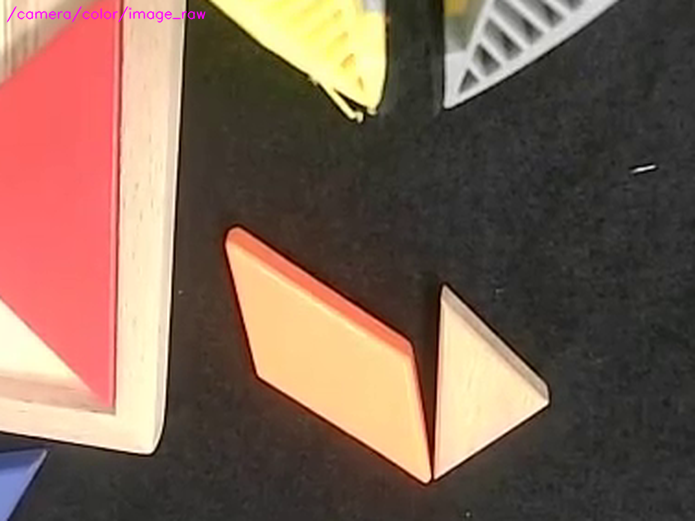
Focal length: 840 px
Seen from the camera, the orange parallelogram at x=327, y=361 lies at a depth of 19 centimetres.
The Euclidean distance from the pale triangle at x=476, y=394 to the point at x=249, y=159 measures 7 centimetres.
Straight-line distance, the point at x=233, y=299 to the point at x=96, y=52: 6 centimetres.
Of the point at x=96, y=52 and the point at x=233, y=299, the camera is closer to the point at x=96, y=52.
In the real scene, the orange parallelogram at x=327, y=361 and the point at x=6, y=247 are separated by 7 centimetres, point to point.
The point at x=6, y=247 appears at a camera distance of 19 centimetres.
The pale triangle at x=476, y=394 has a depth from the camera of 19 centimetres.
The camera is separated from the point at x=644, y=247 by 18 centimetres.
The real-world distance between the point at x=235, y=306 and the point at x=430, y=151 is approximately 6 centimetres.
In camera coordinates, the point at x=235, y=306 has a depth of 19 centimetres.
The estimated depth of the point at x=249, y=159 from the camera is 18 centimetres.
